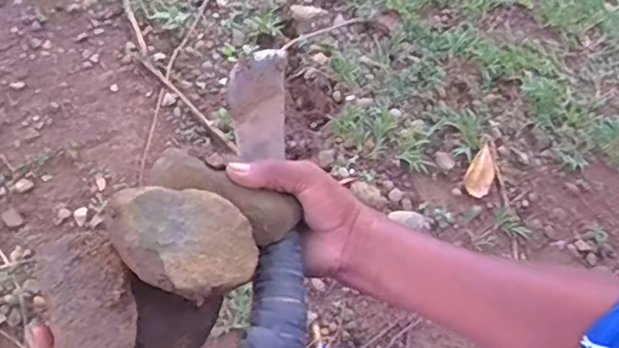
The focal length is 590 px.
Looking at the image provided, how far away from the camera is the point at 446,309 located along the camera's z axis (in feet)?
1.342

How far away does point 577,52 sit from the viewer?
7.198ft

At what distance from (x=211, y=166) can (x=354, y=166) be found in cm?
132.6

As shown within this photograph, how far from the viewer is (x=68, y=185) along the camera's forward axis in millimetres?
1661

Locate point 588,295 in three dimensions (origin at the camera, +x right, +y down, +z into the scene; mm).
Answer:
(183, 80, 377)

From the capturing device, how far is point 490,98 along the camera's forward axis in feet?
6.382

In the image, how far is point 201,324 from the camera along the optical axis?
402 millimetres

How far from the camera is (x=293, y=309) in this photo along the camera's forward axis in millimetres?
405

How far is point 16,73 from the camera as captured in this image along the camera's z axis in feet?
6.015

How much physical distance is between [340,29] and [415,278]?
170.8 centimetres

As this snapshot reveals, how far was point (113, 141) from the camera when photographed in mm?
1736

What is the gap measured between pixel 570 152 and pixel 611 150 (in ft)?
0.573

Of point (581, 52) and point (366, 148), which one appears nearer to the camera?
point (366, 148)

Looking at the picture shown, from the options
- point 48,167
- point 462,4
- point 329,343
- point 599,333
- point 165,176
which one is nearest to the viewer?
point 599,333

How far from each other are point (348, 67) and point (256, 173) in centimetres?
156.2

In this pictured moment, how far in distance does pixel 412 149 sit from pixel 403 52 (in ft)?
1.302

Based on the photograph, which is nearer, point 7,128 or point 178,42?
point 7,128

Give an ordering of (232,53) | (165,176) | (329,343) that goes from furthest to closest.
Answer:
(232,53), (329,343), (165,176)

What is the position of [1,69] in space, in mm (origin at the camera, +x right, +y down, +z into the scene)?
(-933, -317, 1839)

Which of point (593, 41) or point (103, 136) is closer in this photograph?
point (103, 136)

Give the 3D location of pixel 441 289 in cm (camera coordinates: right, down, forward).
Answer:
(9.3, 8.2, 40.8)

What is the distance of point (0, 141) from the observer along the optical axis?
1.707 m

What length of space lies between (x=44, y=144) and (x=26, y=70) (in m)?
0.282
